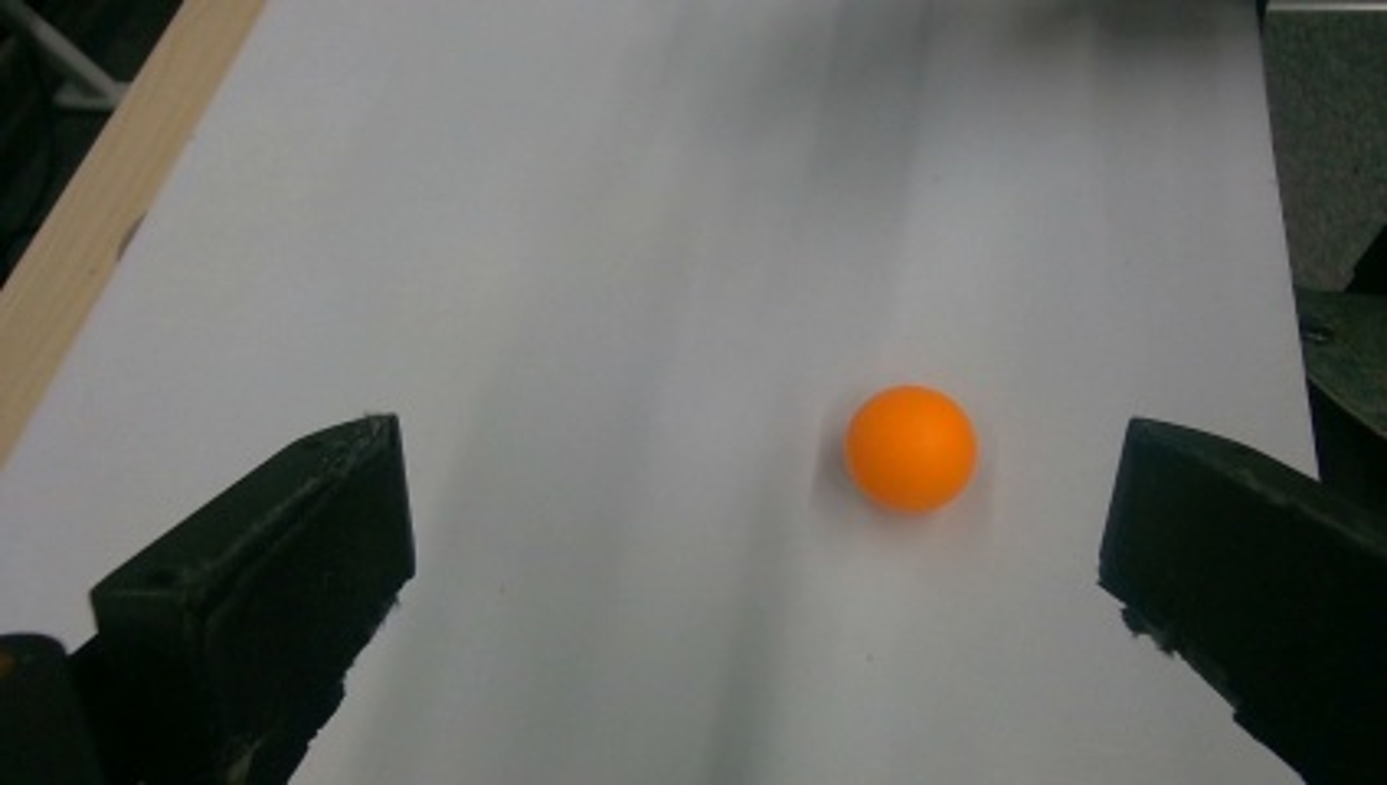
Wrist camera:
Query: teleop here, will the ball fit between the pads at 3 cm open?
Result: no
Query: How much distance separates the camera from the ball? (in cm) Round it. Just the number.
Result: 21
